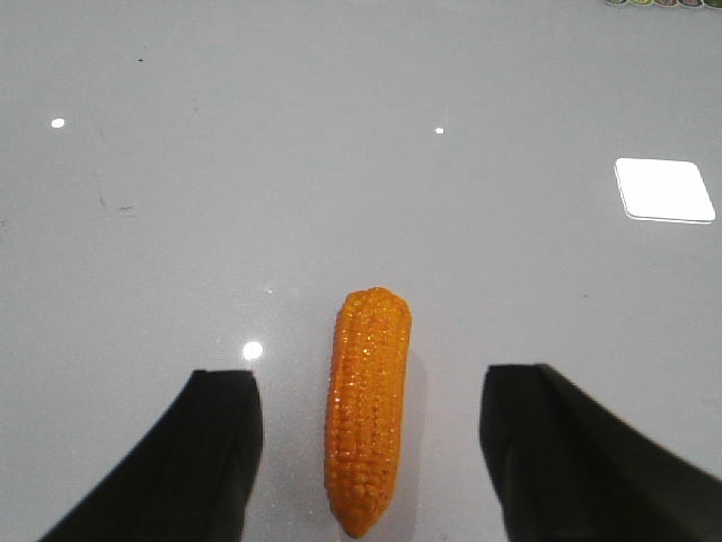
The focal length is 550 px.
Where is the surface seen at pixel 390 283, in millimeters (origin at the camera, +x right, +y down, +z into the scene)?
(23, 18, 388)

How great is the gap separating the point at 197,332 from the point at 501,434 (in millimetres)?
296

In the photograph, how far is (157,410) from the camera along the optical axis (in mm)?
330

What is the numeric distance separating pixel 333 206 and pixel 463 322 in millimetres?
140

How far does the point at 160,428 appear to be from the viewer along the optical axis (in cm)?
9.1

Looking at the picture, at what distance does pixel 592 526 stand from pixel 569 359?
294mm

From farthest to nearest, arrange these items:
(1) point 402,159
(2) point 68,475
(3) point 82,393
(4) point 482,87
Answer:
(4) point 482,87
(1) point 402,159
(3) point 82,393
(2) point 68,475

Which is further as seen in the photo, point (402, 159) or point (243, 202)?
point (402, 159)

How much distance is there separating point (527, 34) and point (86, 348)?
52.4 centimetres

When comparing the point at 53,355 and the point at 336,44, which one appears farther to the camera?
the point at 336,44

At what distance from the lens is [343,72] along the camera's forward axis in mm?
557

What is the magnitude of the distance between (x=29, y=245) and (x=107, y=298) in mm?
86

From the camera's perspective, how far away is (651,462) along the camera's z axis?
7.8 centimetres

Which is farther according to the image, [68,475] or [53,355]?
[53,355]

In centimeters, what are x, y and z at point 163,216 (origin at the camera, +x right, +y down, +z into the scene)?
(-15.0, -3.2, 43.1)

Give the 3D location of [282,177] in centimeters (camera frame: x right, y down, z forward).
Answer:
(-6.2, -6.6, 45.9)

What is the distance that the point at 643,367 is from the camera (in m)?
0.35

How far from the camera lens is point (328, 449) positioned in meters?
0.28

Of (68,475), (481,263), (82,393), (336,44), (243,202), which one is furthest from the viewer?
(336,44)

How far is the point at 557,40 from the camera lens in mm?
594

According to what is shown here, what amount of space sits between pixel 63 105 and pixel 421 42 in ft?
1.18

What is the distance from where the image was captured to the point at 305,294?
383 mm

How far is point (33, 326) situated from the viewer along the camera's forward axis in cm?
36.7
